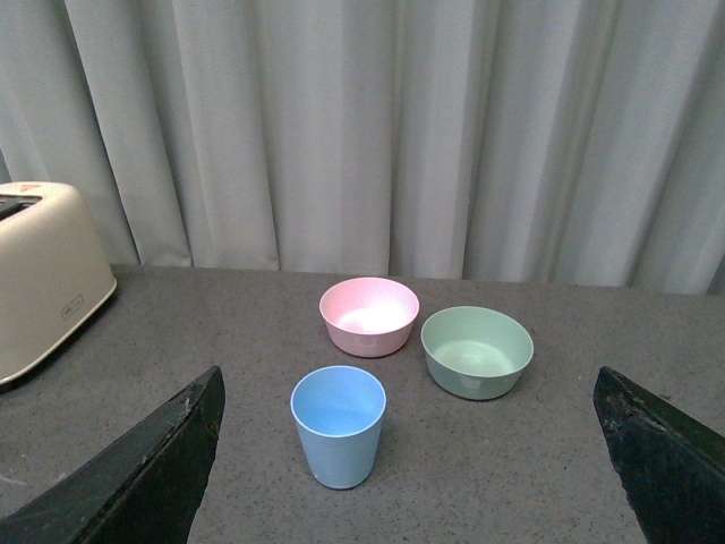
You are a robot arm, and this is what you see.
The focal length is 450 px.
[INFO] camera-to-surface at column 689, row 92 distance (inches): 21
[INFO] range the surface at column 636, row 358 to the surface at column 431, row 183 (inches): 13
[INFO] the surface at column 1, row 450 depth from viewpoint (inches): 17
